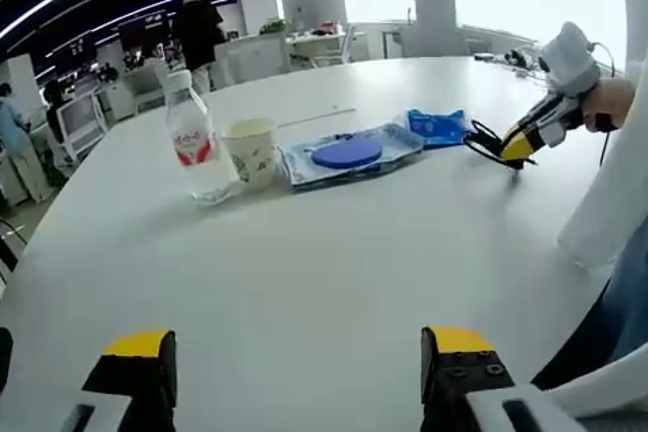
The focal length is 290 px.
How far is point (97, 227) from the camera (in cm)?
37.7
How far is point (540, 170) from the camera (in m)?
0.330
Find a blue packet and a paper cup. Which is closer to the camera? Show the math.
Blue packet: pixel (442, 131), depth ≈ 44.1 cm
Paper cup: pixel (249, 140), depth ≈ 33.8 cm
Depths: 33.8 < 44.1
Closer to the camera: paper cup
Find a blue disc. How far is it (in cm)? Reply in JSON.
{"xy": [357, 151], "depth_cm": 41.3}
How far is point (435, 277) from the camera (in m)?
0.229
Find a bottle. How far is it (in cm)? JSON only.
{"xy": [200, 154], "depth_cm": 33.0}
